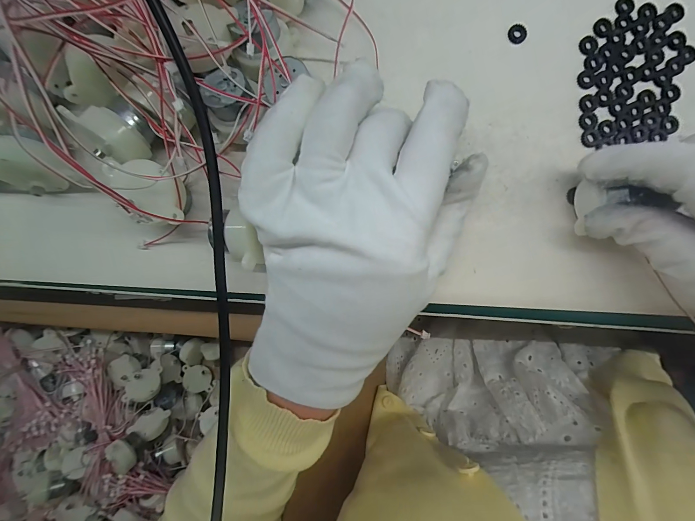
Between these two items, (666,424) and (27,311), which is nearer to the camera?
(666,424)

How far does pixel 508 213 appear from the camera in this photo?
0.187 metres

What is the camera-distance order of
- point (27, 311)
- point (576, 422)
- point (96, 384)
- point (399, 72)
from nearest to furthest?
point (399, 72) → point (576, 422) → point (27, 311) → point (96, 384)

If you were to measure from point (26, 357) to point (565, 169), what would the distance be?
526mm

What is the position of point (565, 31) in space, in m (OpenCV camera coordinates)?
(0.130, -0.136, 0.187)

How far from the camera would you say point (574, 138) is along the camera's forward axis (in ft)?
0.617

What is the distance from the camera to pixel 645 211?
0.148 metres

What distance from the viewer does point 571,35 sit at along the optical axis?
0.187 meters

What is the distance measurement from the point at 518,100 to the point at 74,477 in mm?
531

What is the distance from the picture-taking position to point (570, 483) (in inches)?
6.59

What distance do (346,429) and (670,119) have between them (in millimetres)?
331

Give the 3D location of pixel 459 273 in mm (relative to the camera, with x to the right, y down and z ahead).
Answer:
(66, 8, 185)

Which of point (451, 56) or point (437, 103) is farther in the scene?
point (451, 56)

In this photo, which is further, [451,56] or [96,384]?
[96,384]

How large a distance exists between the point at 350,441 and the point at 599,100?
325 mm

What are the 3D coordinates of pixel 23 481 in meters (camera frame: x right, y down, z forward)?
(-0.344, 0.234, 0.334)

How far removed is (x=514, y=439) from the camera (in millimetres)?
234

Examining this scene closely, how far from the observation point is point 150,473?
33.2 cm

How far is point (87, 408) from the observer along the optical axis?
33.4 cm

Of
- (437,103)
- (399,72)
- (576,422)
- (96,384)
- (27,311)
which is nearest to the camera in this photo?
(437,103)

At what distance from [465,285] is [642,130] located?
0.460ft

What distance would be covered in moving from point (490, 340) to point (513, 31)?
0.257 metres

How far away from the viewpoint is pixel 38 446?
333 millimetres
